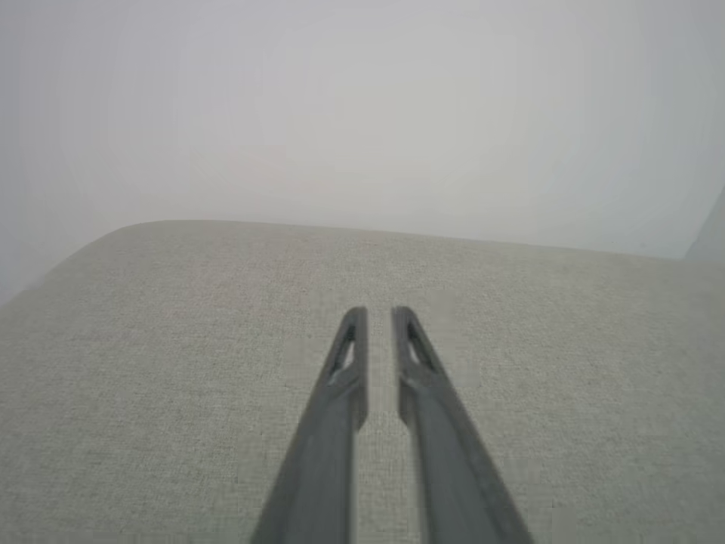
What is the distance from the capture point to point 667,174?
2.176 ft

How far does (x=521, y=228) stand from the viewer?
709mm

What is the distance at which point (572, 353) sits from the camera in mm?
296

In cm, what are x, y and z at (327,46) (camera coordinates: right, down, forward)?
(-5.5, -33.9, 54.5)

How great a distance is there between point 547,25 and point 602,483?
24.21 inches

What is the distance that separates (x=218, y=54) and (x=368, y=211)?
1.115 ft

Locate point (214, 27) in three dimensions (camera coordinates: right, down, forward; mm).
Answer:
(-215, -355, 526)

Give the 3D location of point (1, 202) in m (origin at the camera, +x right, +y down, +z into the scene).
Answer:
(-0.646, -0.123, 0.657)

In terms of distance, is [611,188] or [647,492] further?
[611,188]

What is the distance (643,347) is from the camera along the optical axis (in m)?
0.308

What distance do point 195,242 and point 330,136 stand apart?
0.294 metres

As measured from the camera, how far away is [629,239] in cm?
72.8

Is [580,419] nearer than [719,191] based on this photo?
Yes

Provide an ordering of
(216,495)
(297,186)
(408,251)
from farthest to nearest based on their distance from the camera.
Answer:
(297,186)
(408,251)
(216,495)

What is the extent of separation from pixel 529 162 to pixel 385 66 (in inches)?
11.95

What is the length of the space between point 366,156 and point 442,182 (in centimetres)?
14.4

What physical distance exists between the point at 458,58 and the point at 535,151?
214 millimetres

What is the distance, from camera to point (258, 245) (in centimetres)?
44.1

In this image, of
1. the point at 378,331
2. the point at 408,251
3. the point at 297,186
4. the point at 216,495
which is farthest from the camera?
the point at 297,186

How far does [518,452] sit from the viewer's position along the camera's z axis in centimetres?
22.7

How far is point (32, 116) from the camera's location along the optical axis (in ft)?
1.897

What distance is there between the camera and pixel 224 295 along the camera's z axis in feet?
1.146

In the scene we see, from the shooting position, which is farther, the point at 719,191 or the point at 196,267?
the point at 719,191
